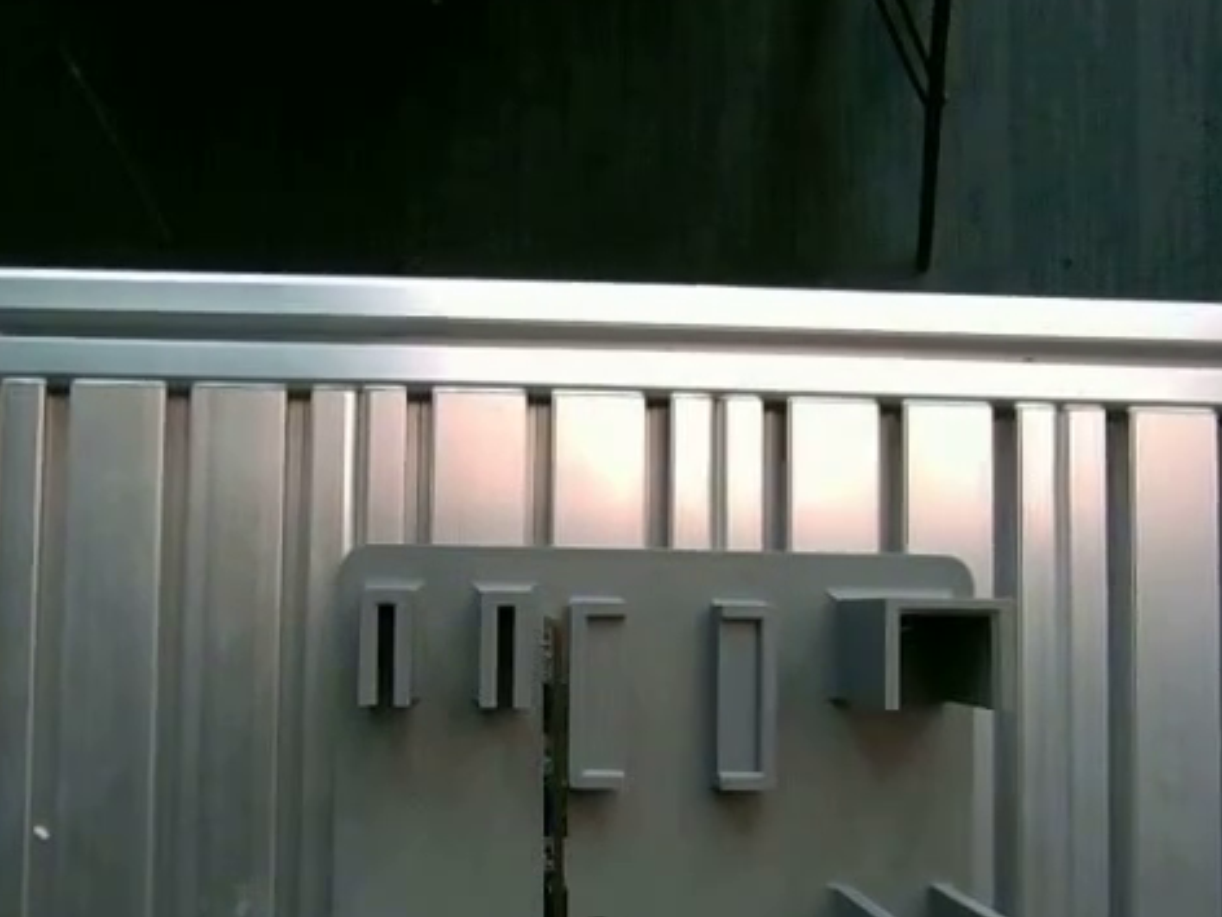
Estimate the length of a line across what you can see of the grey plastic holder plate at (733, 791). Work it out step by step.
True span ≈ 20.7 cm
Edges: (335, 804), (971, 825)
Apparent span = √((971 − 335)² + (825 − 804)²) = 636 px
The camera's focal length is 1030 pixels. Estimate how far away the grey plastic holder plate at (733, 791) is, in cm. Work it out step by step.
Distance from the camera = focal length × true span ÷ apparent span = 1030 × 20.7 ÷ 636 = 33.5 cm
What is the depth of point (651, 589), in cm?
33.3
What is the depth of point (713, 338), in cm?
34.6
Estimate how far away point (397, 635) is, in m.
0.311
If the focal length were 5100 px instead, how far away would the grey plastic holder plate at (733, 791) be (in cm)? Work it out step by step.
Distance from the camera = focal length × true span ÷ apparent span = 5100 × 20.7 ÷ 636 = 166.0 cm
